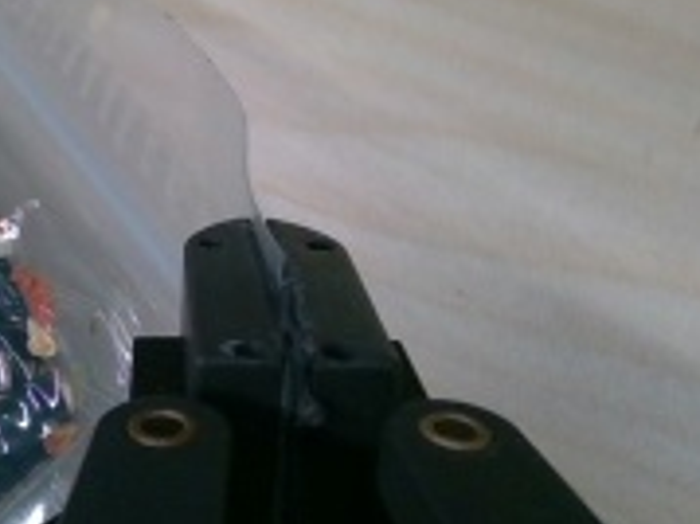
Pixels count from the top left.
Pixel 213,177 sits 6.7 inches from the camera.
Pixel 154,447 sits 2.7 inches from the camera.
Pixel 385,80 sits 6.8 inches from the camera.
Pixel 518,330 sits 5.9 inches from the camera.
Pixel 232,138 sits 6.9 inches from the camera.
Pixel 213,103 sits 7.1 inches from the camera.
